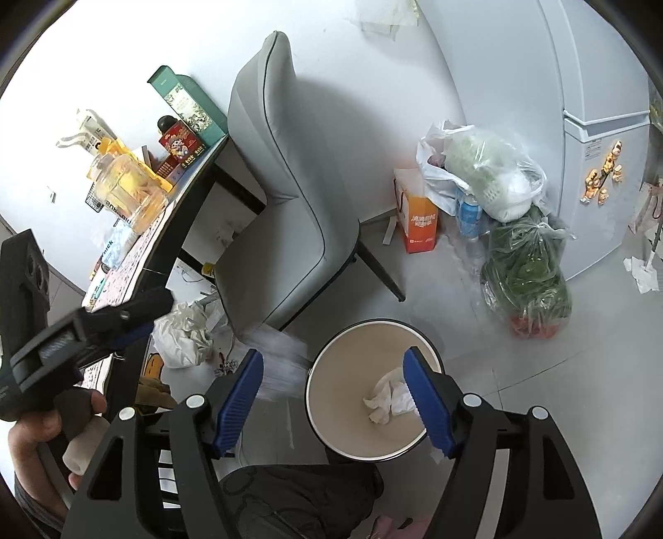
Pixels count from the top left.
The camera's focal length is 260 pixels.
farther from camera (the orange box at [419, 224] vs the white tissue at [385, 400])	the orange box
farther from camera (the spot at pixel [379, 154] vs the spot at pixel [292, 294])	the spot at pixel [379, 154]
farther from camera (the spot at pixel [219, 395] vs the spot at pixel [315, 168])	the spot at pixel [315, 168]
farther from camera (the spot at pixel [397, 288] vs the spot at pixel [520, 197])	the spot at pixel [397, 288]
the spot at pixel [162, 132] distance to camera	542 mm
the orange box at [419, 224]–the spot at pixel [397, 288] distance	240 mm
